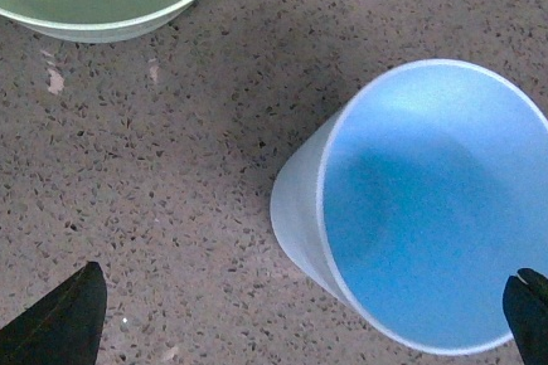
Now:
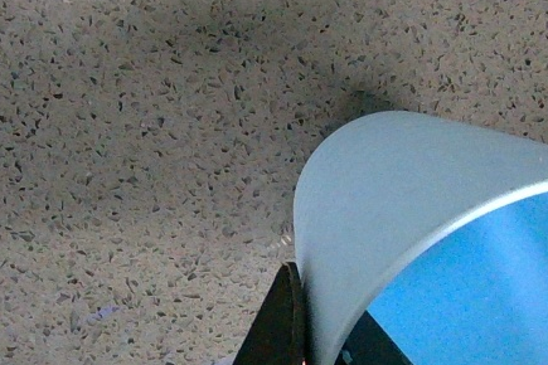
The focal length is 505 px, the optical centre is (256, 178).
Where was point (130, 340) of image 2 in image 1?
out of view
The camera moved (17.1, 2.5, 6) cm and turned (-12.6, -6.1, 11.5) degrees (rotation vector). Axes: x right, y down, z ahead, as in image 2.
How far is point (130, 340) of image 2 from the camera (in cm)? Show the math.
Match in image 1: out of view, so can't triangulate
Depth ≈ 16.1 cm
